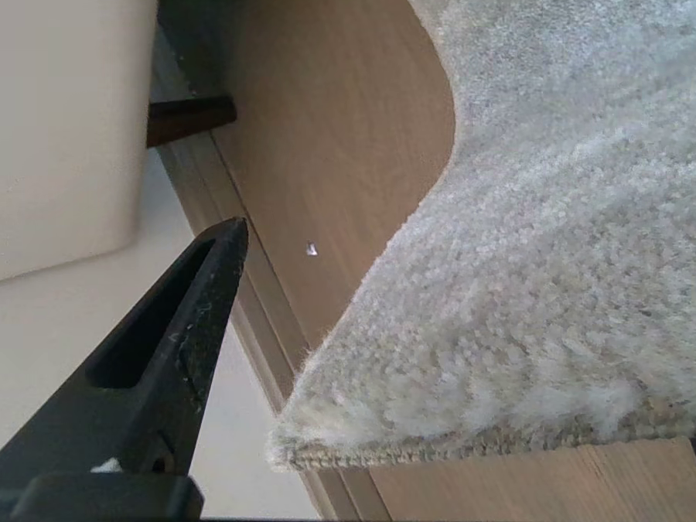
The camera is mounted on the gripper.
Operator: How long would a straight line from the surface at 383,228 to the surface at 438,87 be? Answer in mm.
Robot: about 148 millimetres
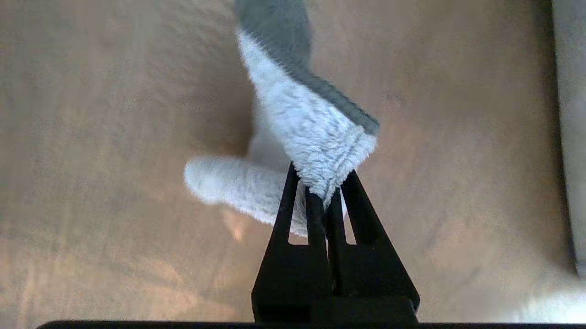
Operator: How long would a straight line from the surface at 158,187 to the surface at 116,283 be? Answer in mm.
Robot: about 159 millimetres
